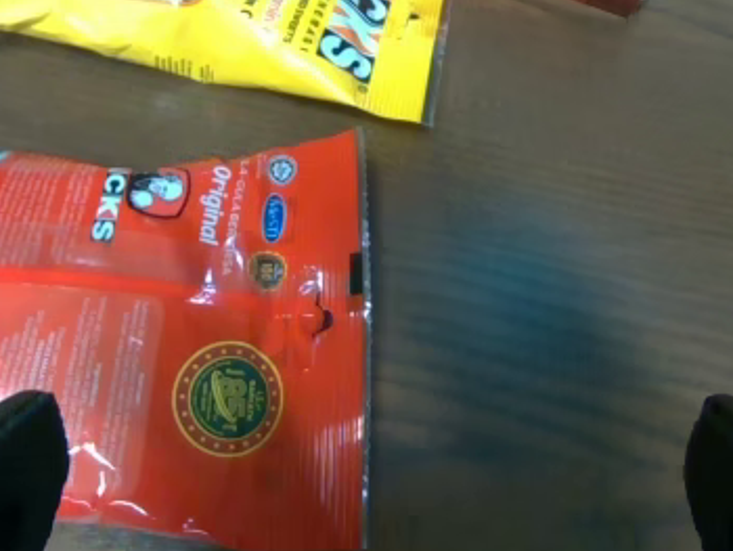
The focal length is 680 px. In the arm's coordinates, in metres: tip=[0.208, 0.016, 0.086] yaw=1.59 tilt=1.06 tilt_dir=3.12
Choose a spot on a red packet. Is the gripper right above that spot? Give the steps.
Red packet: at (74, 334)
Spot straight below the gripper: (341, 521)
Gap right in the image ≈ -0.066 m
Gap up in the image ≈ 0.038 m
Image right, in the arm's axes = (cos(yaw), sin(yaw)) = (cos(1.59), sin(1.59)) = (-0.019, 1.000)
Image up, in the arm's axes = (-sin(yaw), cos(yaw)) = (-1.000, -0.019)
Move = gap right · image right + gap up · image up = -0.066 · (-0.019, 1.000) + 0.038 · (-1.000, -0.019) = (-0.037, -0.067) m
Target = tip + move = (0.208, 0.016) + (-0.037, -0.067) = (0.171, -0.051) m
Distance to move = √((-0.037)² + (-0.067)²) = 0.077 m
Lined up (within 0.02 m)? 0.077 ≥ 0.02, so no
